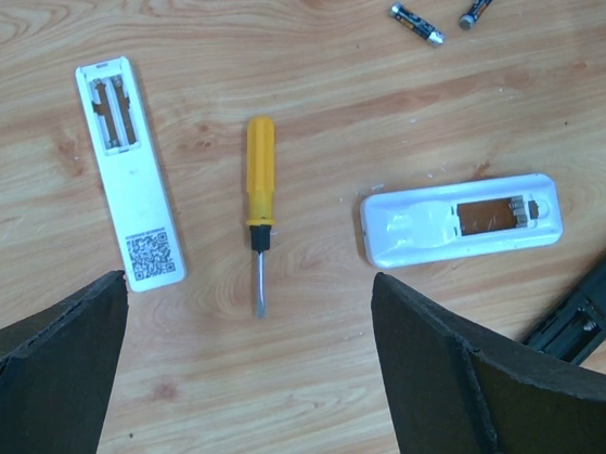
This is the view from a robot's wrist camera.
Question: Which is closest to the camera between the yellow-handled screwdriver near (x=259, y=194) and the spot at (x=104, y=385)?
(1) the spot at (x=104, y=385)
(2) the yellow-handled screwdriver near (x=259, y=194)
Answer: (1) the spot at (x=104, y=385)

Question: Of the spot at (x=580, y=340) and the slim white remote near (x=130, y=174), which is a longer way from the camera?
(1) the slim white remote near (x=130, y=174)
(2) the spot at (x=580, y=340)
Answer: (2) the spot at (x=580, y=340)

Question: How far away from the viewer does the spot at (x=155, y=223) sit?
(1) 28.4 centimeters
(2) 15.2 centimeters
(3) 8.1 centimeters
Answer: (1) 28.4 centimeters

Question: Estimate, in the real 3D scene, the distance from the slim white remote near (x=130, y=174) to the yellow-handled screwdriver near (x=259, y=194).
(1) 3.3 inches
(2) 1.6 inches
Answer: (1) 3.3 inches

